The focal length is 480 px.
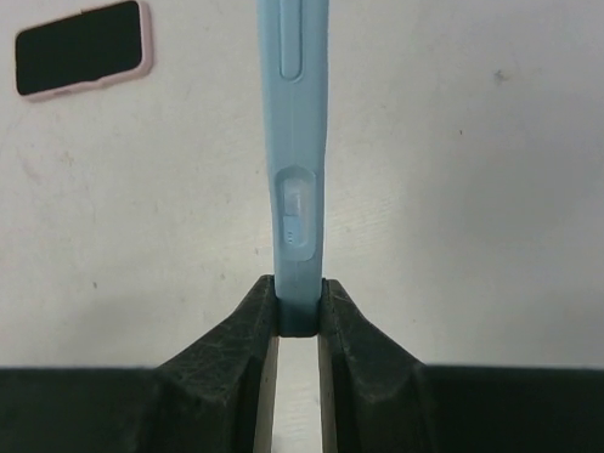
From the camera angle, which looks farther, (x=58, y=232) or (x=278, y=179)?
(x=58, y=232)

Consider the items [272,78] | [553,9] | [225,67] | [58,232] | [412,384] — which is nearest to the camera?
[412,384]

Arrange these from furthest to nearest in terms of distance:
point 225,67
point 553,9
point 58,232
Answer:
point 58,232 → point 225,67 → point 553,9

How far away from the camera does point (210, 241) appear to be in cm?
41.9

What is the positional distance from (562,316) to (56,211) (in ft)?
1.481

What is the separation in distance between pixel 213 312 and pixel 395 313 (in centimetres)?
15.6

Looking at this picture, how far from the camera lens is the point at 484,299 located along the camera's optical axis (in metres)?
0.354

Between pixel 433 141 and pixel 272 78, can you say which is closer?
pixel 272 78

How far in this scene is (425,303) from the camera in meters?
0.366

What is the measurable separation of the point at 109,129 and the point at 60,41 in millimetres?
106

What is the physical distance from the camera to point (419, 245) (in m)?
0.369

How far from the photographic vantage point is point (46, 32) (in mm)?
475

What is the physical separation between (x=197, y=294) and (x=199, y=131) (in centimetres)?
14.4

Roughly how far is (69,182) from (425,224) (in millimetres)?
337

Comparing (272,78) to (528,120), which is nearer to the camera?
(272,78)

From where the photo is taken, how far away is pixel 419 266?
1.209 feet

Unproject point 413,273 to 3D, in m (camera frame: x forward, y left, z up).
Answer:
(0.369, -0.087, -0.037)

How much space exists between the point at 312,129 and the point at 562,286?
30.8 cm

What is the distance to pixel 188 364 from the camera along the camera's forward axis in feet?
0.258

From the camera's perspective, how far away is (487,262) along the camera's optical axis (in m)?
0.355

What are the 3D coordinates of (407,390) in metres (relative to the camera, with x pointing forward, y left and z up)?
(0.040, -0.009, -0.014)

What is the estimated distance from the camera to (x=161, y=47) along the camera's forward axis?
0.444m

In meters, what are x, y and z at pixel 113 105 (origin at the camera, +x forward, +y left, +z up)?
(0.455, 0.179, 0.116)
